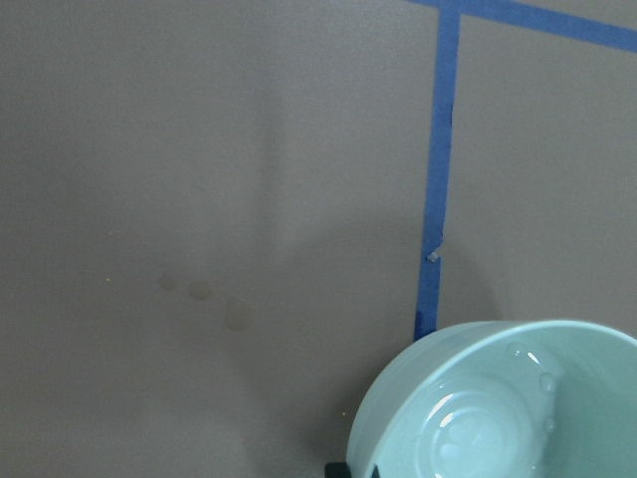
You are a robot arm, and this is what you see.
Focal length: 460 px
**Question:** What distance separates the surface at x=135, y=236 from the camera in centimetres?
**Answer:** 15.9 centimetres

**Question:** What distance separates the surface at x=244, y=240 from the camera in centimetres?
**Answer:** 16.9 centimetres

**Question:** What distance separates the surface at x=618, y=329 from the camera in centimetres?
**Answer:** 22.1 centimetres

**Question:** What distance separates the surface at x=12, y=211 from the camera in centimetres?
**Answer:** 14.9 centimetres

